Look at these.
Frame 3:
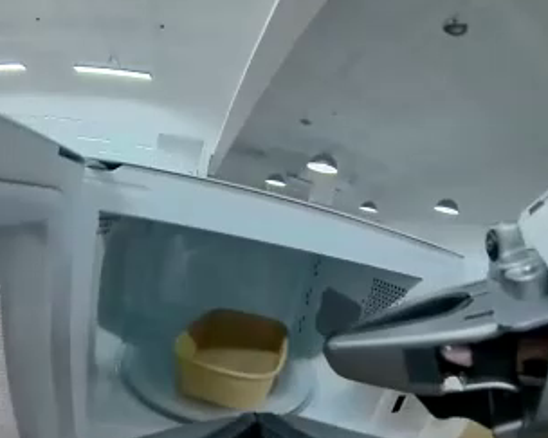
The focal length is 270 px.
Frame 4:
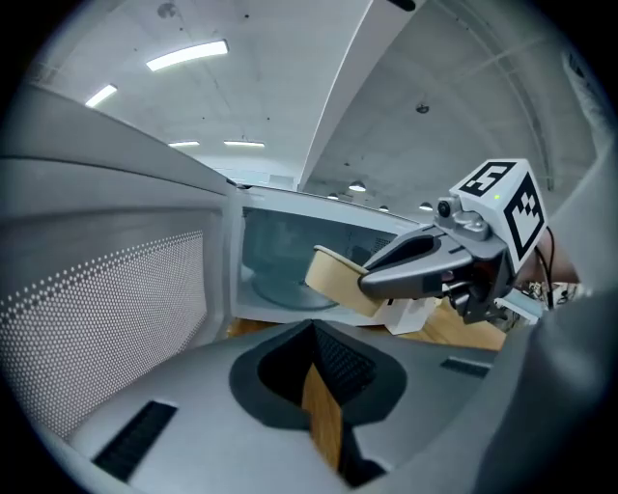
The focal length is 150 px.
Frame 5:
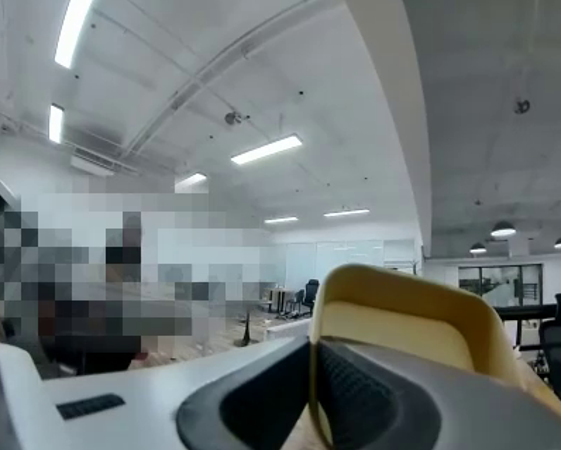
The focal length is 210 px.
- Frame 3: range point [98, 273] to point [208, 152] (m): 5.33
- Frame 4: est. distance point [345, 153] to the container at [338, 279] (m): 5.06
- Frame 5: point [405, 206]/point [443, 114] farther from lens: point [405, 206]
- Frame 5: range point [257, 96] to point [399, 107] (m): 2.46
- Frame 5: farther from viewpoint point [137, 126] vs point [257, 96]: point [137, 126]
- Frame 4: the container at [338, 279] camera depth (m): 0.15
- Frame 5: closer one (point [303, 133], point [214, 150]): point [303, 133]
